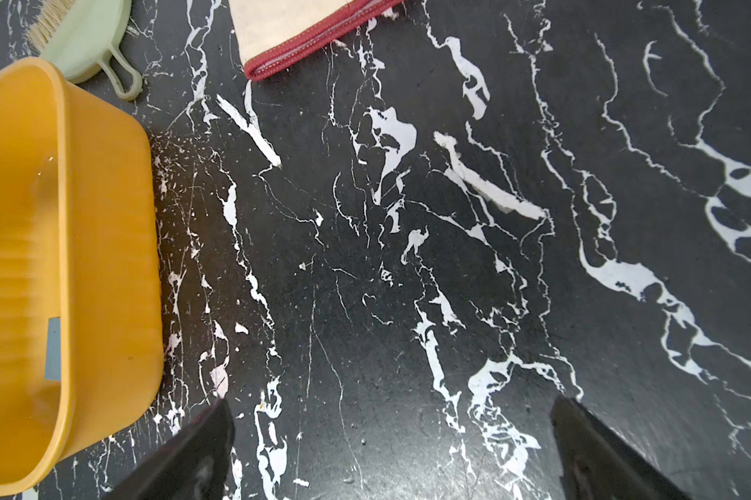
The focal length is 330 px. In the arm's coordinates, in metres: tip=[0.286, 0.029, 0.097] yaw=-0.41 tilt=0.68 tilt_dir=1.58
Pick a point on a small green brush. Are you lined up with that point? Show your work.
Small green brush: at (76, 31)
Spot straight below the gripper: (447, 354)
Gap right in the image ≈ -0.334 m
Gap up in the image ≈ 0.246 m
Image right, in the arm's axes = (cos(yaw), sin(yaw)) = (cos(-0.41), sin(-0.41)) = (0.917, -0.399)
Image up, in the arm's axes = (-sin(yaw), cos(yaw)) = (0.399, 0.917)
Move = gap right × image right + gap up × image up = -0.334 × (0.917, -0.399) + 0.246 × (0.399, 0.917) = (-0.208, 0.359) m
New position = tip + move = (0.286, 0.029) + (-0.208, 0.359) = (0.078, 0.388) m
Distance to move = √((-0.208)² + 0.359²) = 0.415 m
Lined up (within 0.02 m)? 0.415 ≥ 0.02, so no
